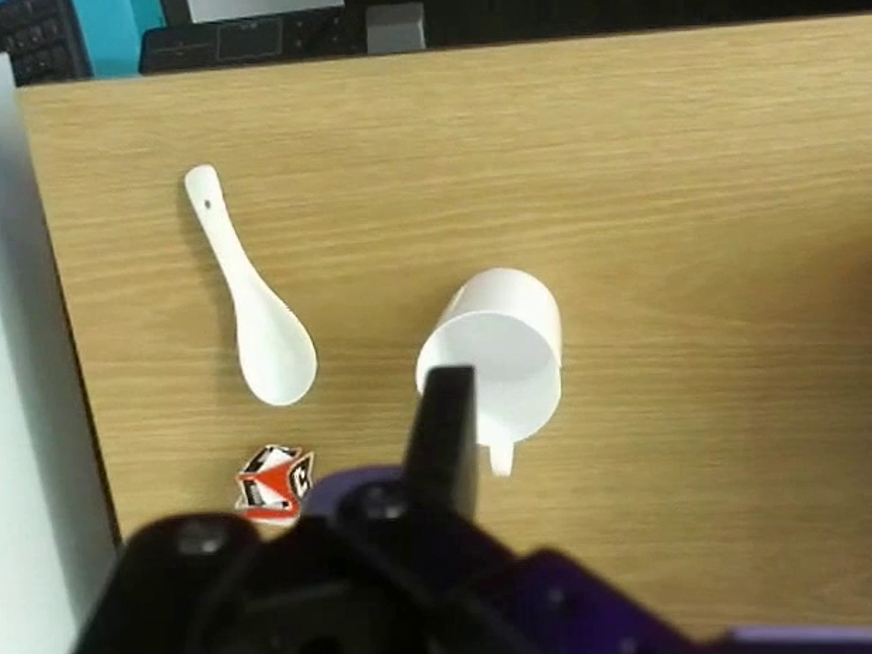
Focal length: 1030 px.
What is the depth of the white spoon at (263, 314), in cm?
58.2
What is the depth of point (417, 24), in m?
1.281
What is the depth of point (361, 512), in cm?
11.3
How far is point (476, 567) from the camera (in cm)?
9.9
